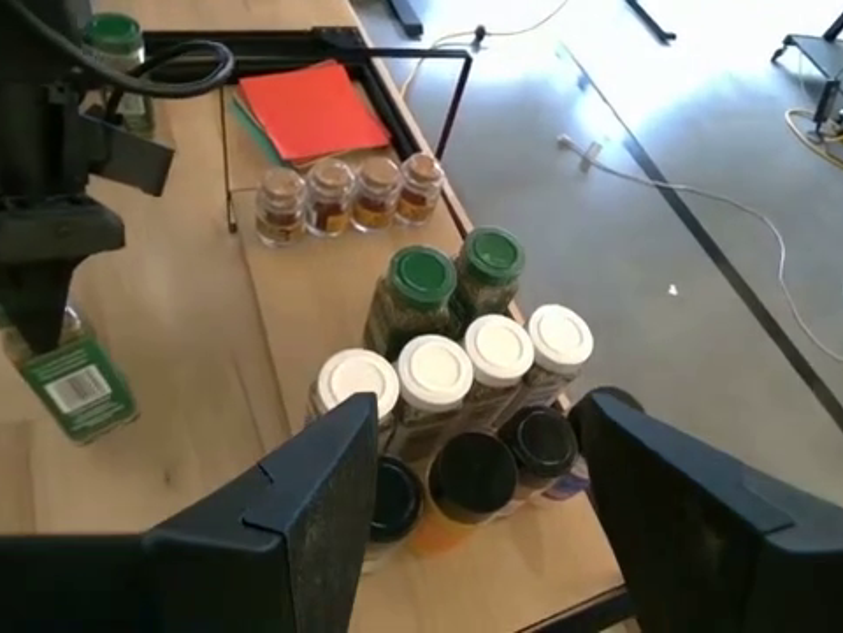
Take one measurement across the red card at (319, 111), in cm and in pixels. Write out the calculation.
Real size ≈ 13.8 cm
Opposite edges: (252, 125), (368, 101)
Size in pixels = √((368 − 252)² + (125 − 101)²) = 118 px
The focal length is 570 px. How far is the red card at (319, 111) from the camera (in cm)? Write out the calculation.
Distance from the camera = focal length × real size / size in pixels = 570 × 13.8 / 118 = 66.7 cm
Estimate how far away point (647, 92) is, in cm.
249.4
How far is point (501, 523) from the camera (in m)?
0.398
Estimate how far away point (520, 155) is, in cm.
203.3
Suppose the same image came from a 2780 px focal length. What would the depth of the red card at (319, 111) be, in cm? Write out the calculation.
Distance from the camera = focal length × real size / size in pixels = 2780 × 13.8 / 118 = 325.1 cm
